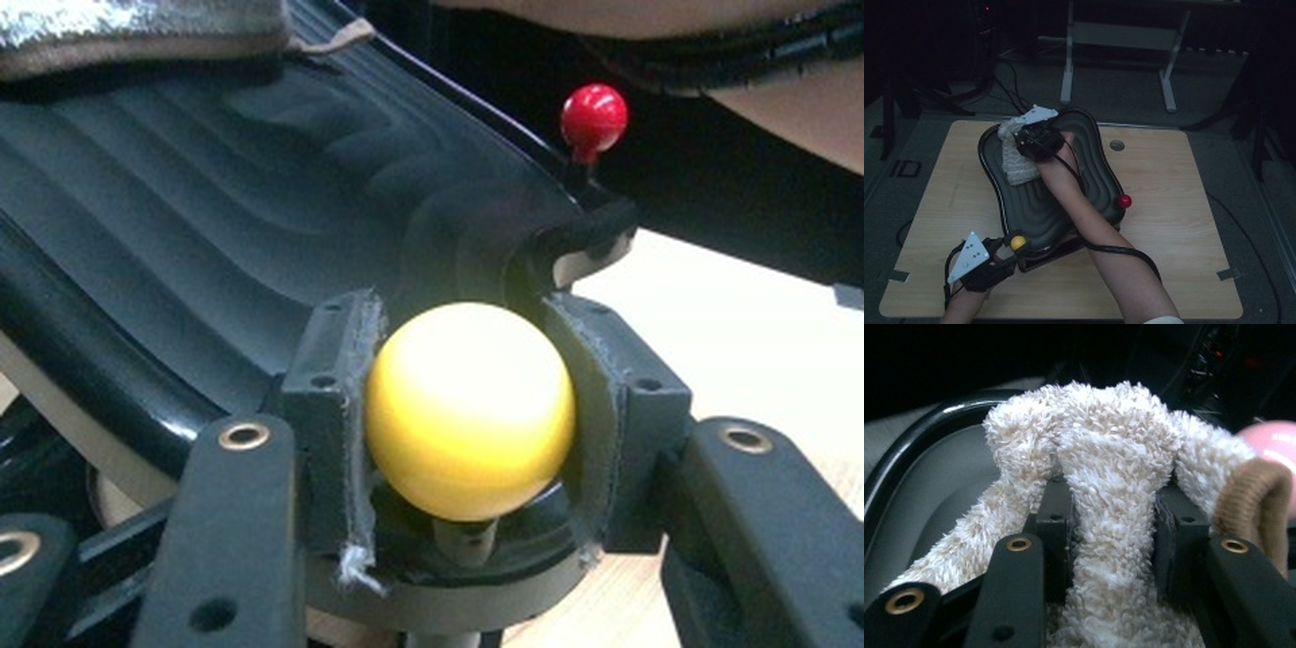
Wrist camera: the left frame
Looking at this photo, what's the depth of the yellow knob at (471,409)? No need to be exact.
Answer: 0.08 m
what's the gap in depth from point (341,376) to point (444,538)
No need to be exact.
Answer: 0.02 m
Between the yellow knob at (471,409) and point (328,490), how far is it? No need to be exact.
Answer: 0.02 m
